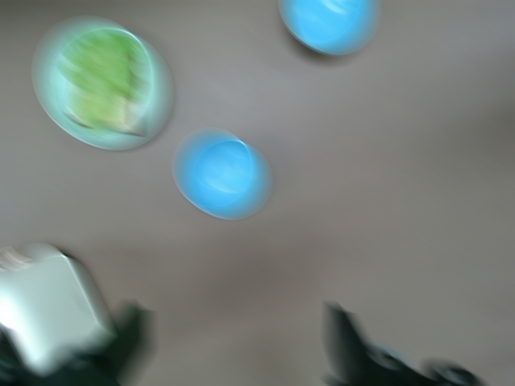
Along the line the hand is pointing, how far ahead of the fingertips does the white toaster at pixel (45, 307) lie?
about 29.0 cm
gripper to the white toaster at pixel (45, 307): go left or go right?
left
